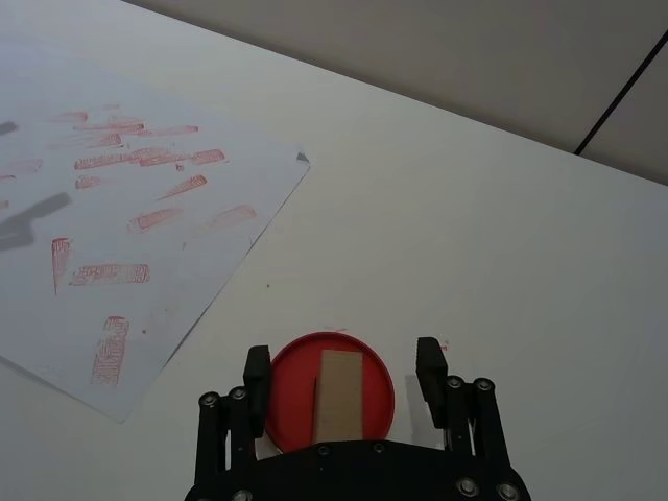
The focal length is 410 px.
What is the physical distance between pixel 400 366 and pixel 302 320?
0.063 metres

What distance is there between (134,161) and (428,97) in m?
0.266

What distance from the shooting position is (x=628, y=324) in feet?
0.888

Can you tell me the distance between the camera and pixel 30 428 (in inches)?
7.87

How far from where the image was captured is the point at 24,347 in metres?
0.218

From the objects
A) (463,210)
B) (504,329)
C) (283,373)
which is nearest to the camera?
(283,373)

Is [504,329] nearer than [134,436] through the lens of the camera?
No

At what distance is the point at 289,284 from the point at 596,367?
198mm

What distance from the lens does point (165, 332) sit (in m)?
0.231

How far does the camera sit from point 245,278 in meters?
0.254

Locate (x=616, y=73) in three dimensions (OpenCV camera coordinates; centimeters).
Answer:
(22.5, -14.2, 32.6)

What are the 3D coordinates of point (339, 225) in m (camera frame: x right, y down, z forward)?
(0.002, -0.017, 0.282)

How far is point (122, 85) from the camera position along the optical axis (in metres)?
0.324

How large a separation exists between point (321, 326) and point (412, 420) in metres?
0.072

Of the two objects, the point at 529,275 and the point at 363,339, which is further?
the point at 529,275

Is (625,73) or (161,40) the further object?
(161,40)

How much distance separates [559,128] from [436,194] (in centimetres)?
15.8

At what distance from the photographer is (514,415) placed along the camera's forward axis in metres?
0.231

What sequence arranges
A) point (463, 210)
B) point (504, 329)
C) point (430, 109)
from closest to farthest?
point (504, 329), point (463, 210), point (430, 109)

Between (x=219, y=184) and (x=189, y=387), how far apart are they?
0.450 ft

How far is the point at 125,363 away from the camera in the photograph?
22.1 cm

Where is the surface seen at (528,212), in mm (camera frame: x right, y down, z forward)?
(146, -29, 310)

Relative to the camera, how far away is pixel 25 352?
0.217m
